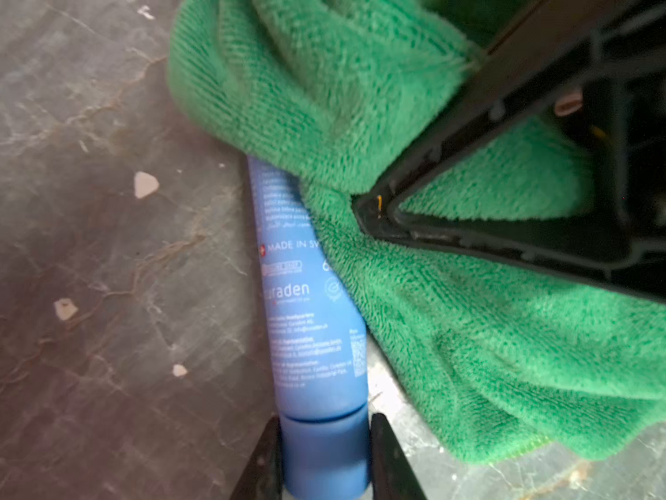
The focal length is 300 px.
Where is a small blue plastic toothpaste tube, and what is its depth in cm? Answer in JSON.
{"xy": [308, 321], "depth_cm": 8.4}
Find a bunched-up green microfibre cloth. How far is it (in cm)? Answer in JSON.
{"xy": [478, 330], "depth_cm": 9.2}
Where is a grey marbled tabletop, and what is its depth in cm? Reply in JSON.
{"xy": [42, 230], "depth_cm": 10.4}
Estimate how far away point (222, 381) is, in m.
0.107
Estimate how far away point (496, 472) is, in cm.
11.6
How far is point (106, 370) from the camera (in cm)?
10.4
